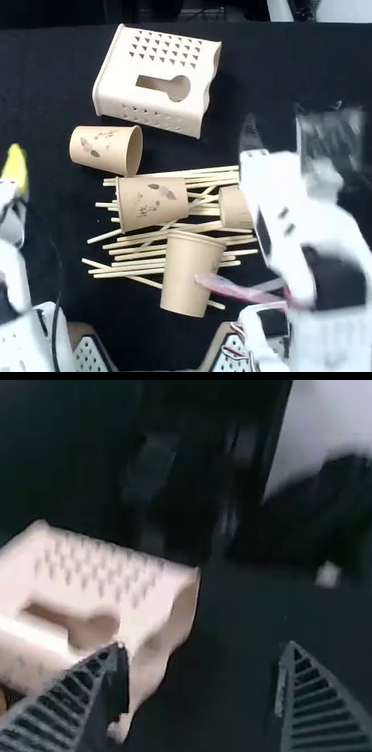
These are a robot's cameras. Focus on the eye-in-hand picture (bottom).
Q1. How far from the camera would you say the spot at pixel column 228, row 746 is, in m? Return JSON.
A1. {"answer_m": 0.36}

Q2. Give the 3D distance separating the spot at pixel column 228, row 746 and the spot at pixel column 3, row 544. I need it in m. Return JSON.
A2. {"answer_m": 0.32}

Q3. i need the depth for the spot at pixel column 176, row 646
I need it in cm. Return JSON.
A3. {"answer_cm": 43}

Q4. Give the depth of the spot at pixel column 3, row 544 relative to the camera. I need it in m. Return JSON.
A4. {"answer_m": 0.53}

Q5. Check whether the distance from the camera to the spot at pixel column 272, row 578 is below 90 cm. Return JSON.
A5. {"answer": true}

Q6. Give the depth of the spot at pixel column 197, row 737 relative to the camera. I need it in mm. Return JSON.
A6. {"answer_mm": 365}

